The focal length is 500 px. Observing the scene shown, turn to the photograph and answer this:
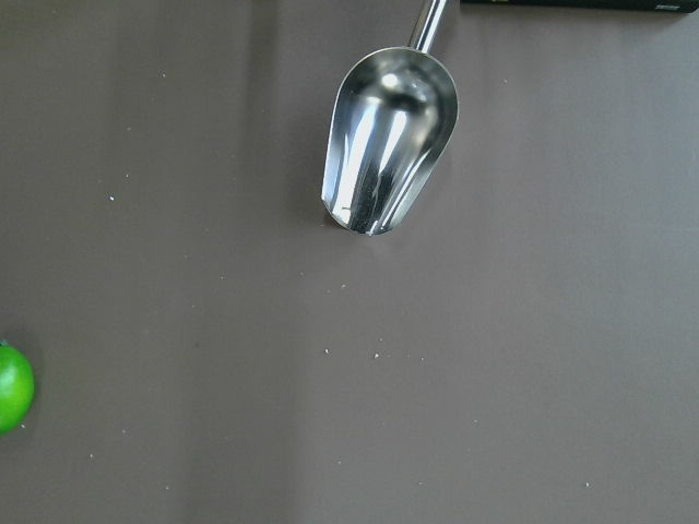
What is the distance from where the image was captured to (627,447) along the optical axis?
39.6 cm

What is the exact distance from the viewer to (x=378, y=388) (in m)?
0.407

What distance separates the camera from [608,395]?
0.402m

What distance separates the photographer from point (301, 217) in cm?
42.8

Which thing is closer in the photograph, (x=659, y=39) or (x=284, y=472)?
(x=284, y=472)

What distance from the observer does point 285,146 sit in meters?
0.437

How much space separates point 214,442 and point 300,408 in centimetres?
7.4

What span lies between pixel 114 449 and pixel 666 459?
17.23 inches

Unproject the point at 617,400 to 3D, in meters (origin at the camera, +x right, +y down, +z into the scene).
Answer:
(0.212, 0.111, 0.401)

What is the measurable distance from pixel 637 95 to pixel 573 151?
76 millimetres

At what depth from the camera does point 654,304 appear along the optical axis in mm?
411

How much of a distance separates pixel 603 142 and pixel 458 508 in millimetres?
325

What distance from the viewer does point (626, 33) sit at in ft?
1.457

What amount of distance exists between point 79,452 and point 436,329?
11.99 inches

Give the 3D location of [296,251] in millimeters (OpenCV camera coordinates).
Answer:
(-46, -7, 424)

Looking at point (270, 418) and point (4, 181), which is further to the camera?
point (4, 181)

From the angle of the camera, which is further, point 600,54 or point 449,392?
point 600,54

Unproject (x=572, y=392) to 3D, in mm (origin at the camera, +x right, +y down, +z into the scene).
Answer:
(177, 106, 403)

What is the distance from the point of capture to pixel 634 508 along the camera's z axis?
390mm

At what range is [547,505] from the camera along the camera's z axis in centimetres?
39.1

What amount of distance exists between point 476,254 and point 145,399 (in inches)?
11.63
